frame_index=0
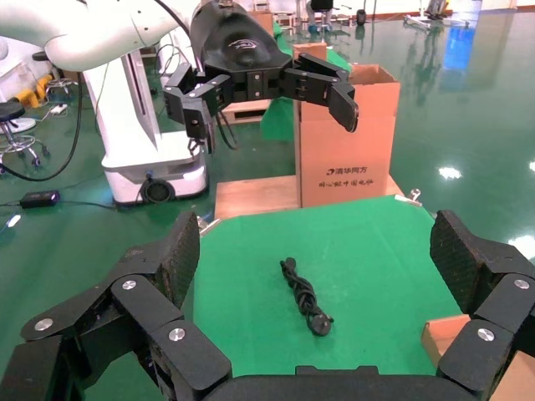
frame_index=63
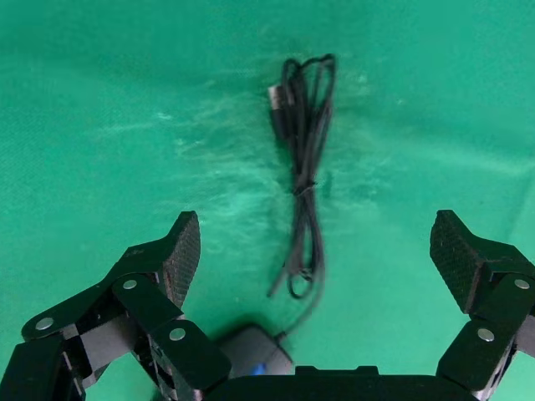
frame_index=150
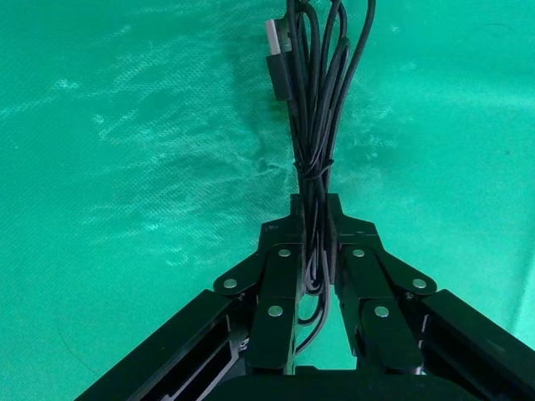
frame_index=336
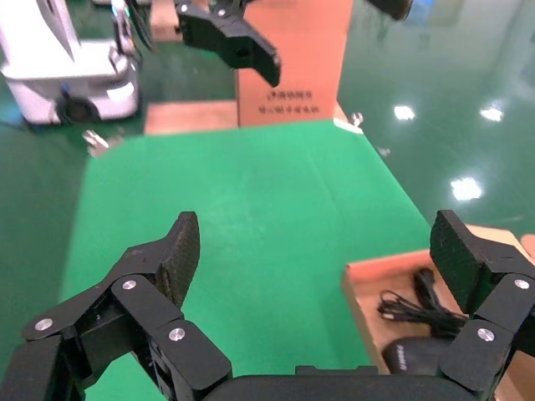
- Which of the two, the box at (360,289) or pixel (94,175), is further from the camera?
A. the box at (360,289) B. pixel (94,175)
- B. pixel (94,175)
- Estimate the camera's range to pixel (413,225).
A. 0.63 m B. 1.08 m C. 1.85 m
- A. 0.63 m
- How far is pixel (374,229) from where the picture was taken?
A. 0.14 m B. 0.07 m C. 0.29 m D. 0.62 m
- D. 0.62 m
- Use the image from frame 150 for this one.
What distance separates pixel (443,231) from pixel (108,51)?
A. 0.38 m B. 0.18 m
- B. 0.18 m
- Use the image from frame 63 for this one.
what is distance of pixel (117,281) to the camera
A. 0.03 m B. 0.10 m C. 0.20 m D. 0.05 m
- B. 0.10 m
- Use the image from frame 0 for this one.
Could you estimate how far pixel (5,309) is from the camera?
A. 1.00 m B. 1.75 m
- B. 1.75 m
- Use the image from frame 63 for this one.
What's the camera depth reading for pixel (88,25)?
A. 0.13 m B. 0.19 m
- B. 0.19 m
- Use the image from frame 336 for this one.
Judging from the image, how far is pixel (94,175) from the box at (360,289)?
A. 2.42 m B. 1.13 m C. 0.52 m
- C. 0.52 m
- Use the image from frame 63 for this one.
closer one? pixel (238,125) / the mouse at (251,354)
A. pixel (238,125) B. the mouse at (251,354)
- A. pixel (238,125)
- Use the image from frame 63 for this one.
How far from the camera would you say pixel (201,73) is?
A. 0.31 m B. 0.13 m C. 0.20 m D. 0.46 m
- C. 0.20 m
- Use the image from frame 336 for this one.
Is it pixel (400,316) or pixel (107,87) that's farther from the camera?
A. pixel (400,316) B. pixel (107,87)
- B. pixel (107,87)
